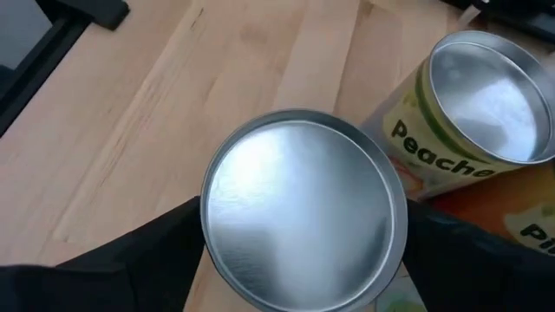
wrist-cam vertical offset from the gripper axis to the shiny round lid seen at x=303, y=204 ... 1 cm up.
fingers to the orange can seen at x=506, y=204 forward along the gripper's axis ... 3 cm.
the orange can seen at x=506, y=204 lateral side vs the fingertips ... Right.
